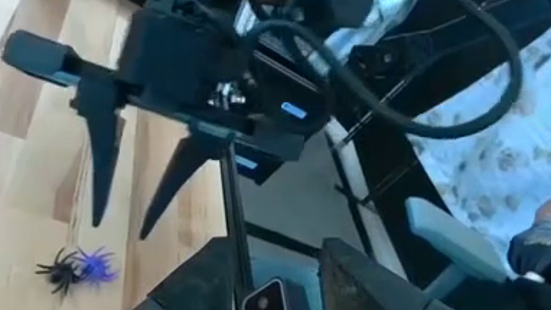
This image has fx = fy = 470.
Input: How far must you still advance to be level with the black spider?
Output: about 16.9 cm
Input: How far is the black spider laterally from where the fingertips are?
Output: left by 12.4 cm
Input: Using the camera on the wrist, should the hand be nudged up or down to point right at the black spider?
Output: down
